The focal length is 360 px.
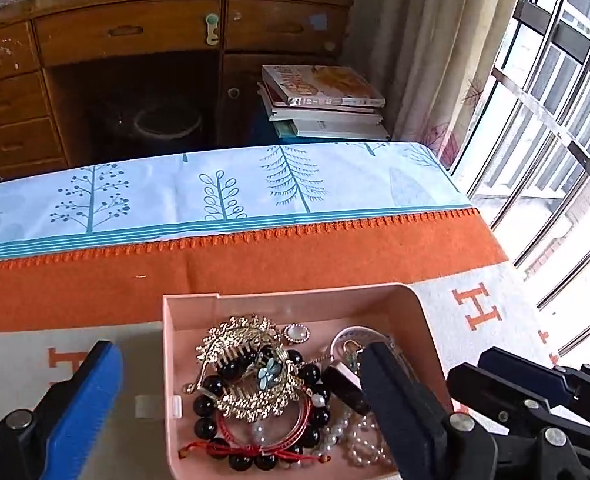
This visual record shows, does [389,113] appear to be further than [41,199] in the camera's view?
Yes

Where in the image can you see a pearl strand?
[356, 436]

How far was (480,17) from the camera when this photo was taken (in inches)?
18.49

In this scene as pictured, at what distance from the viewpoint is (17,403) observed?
0.181 m

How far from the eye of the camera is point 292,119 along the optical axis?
74.8cm

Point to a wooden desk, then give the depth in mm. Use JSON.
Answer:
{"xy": [133, 30], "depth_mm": 730}

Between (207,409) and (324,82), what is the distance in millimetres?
742

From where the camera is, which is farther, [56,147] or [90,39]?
[56,147]

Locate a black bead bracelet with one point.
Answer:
(255, 459)

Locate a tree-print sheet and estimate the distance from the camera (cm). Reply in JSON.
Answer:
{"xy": [180, 195], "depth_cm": 33.8}

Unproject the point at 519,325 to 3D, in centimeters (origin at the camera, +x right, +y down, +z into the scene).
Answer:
(23.0, 8.1, 30.6)

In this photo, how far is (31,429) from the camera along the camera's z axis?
0.192 ft

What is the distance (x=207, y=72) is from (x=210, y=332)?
1.014 m

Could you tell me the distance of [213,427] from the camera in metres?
0.196

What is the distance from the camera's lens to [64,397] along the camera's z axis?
72mm

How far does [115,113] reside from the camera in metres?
1.092

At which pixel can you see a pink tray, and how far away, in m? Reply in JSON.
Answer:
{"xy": [297, 299], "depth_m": 0.238}

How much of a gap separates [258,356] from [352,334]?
72 mm

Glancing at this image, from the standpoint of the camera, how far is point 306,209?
1.156ft

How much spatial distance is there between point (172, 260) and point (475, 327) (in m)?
0.277

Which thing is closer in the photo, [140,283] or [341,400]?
[341,400]

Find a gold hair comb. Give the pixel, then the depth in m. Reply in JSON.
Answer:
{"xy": [238, 341], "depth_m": 0.233}

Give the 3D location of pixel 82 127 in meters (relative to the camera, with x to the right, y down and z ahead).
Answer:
(-0.697, -0.388, 1.019)
